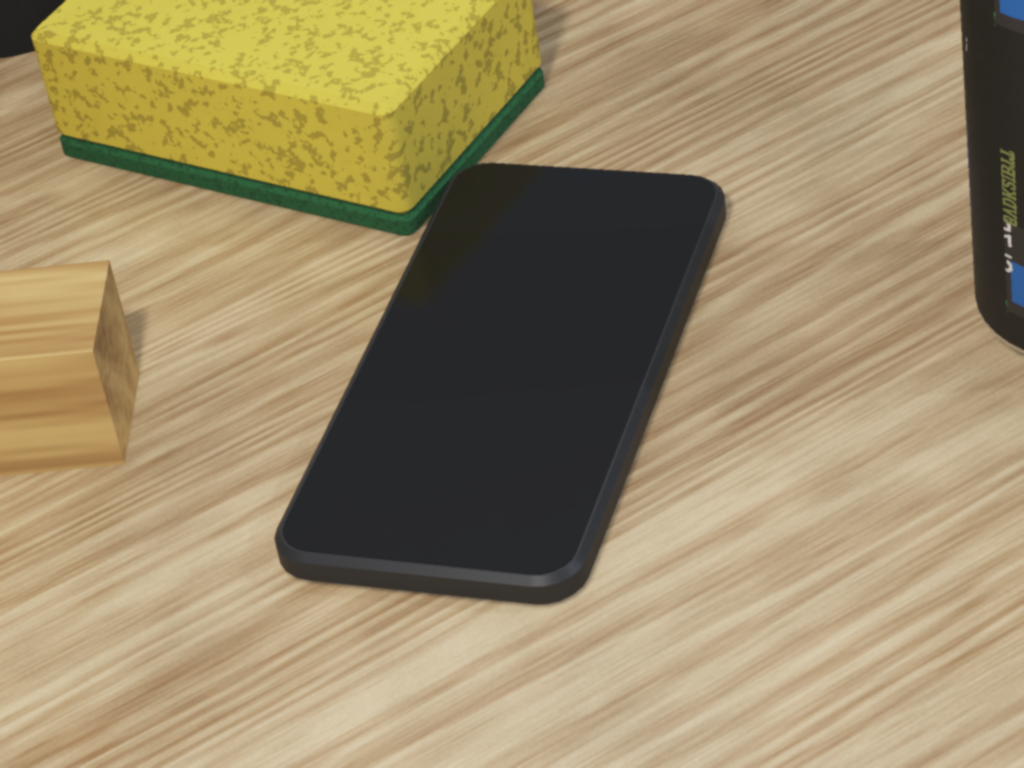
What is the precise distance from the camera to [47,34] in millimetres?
764

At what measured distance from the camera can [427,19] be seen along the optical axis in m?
0.745

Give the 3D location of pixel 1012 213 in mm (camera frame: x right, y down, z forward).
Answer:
(105, -36, 650)

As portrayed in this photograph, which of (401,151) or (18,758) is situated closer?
(18,758)

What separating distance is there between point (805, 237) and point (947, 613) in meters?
0.131

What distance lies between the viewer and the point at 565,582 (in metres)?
0.634

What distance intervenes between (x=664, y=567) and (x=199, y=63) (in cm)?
18.7

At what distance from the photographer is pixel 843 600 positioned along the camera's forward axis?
0.627 metres

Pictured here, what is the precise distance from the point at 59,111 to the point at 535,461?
0.187 meters

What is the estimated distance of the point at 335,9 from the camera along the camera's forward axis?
75.4 centimetres

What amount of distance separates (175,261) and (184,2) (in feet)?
0.221

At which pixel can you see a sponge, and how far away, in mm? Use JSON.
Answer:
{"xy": [293, 95], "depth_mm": 731}

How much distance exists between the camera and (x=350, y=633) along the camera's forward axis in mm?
639

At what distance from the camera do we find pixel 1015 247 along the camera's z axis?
65.5 cm

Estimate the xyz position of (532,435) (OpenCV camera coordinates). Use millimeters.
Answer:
(4, 11, 667)

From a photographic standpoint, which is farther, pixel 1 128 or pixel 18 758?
pixel 1 128

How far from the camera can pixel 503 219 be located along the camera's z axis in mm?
729

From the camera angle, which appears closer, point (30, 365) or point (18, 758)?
point (18, 758)
